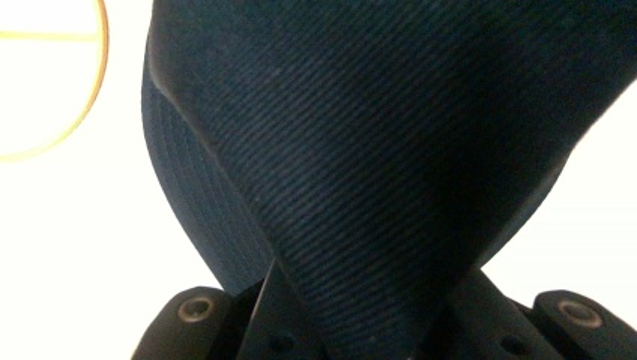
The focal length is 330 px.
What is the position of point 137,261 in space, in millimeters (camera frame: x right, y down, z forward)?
(-121, 55, 219)

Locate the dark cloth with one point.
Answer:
(391, 150)

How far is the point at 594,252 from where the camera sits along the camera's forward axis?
0.20 metres

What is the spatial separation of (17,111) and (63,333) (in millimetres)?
155

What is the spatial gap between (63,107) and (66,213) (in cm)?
7.1

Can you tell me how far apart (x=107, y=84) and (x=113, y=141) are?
0.04 meters

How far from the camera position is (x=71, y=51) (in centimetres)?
20.5

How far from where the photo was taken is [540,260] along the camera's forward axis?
20.4 centimetres

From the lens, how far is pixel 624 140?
0.630ft

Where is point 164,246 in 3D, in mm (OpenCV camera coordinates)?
(-102, 45, 216)

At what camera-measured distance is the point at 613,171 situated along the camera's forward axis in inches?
7.65

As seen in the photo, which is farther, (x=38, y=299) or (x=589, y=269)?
(x=38, y=299)

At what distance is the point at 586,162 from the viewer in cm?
19.6

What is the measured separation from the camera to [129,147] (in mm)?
210

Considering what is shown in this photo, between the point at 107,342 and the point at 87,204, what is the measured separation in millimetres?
99

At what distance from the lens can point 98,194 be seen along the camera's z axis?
0.21 m
